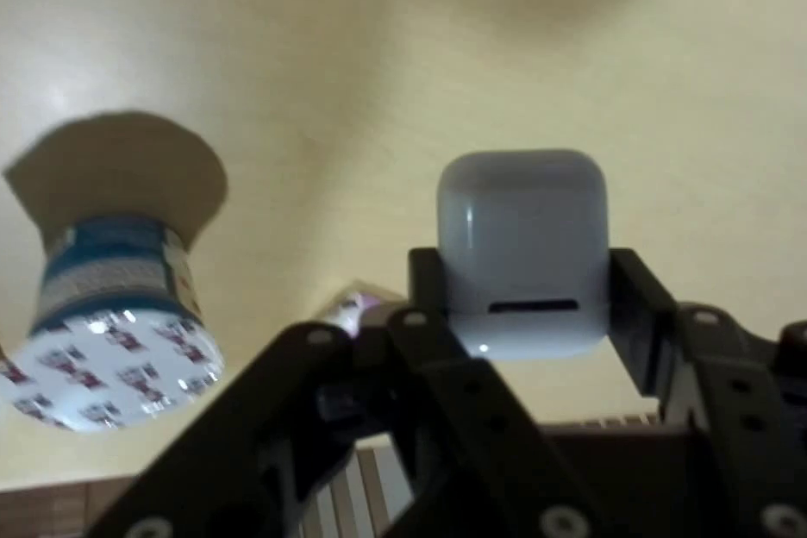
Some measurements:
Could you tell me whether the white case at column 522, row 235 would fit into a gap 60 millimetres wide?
Yep.
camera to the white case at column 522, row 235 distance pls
Approximately 15.5 centimetres.
